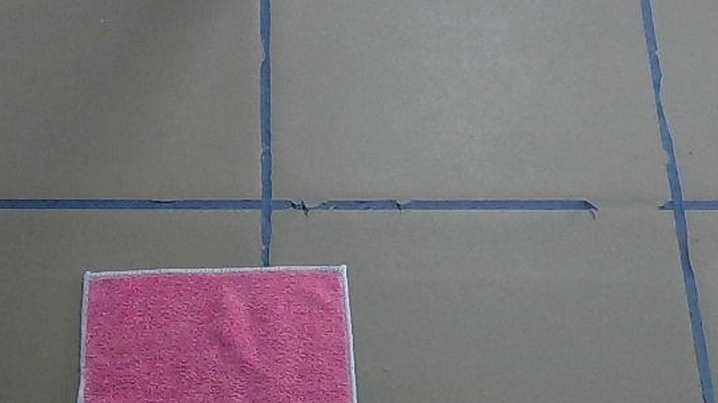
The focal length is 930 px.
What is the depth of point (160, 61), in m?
0.951
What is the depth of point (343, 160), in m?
0.918
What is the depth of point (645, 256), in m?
0.888
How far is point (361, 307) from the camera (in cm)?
86.1
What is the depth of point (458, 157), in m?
0.916
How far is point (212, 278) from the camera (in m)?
0.865
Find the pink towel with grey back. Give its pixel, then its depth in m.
(209, 399), 0.825 m
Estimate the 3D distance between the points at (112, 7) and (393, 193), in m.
0.361
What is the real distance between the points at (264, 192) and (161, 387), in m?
0.217
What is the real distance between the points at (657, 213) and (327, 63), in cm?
36.0
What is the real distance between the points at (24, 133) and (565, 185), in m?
0.534
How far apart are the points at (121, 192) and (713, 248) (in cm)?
56.8
